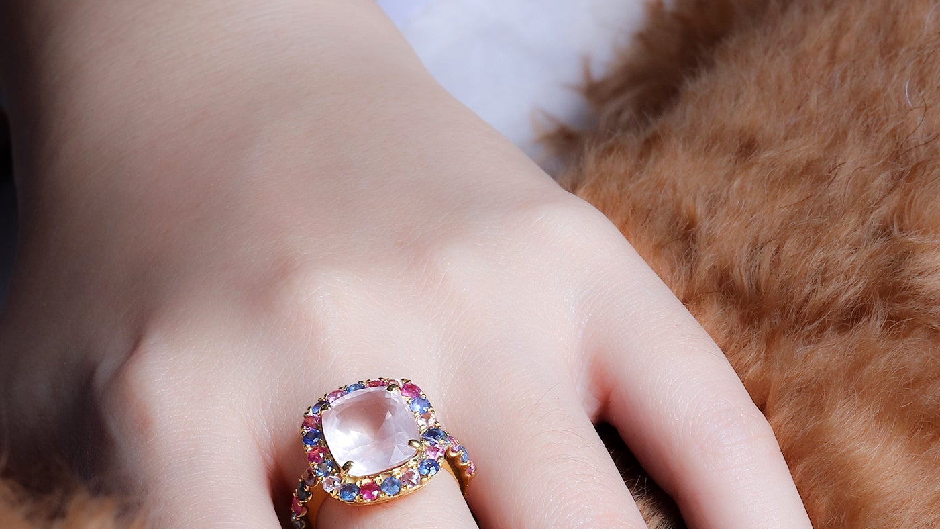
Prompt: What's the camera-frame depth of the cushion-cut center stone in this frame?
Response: About 21.9 cm

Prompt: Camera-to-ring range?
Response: About 21.8 cm

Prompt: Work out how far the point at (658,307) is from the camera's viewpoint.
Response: About 23.6 cm

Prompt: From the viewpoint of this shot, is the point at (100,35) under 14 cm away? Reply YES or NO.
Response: NO

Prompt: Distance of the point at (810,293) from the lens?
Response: About 23.4 cm

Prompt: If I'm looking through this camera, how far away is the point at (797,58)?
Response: About 26.2 cm

